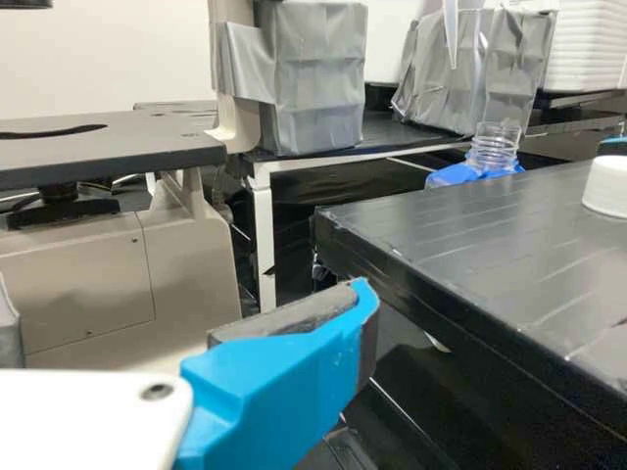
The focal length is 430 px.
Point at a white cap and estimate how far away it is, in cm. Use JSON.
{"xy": [605, 186], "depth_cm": 22.9}
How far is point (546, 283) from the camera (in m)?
0.160
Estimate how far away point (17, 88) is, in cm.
74.5
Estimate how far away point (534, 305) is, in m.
0.146
